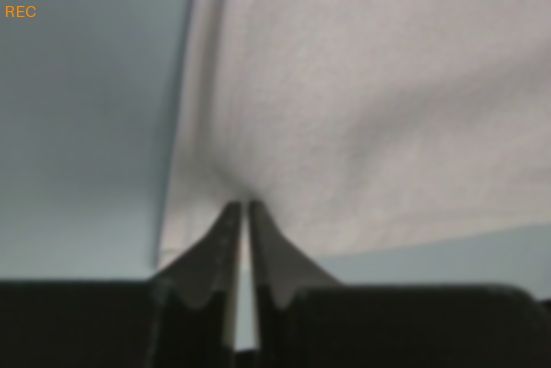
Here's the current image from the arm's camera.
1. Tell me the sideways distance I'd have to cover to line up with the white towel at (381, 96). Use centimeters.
Estimate: 6 centimetres right.
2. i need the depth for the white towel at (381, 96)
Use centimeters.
17 centimetres from the camera.
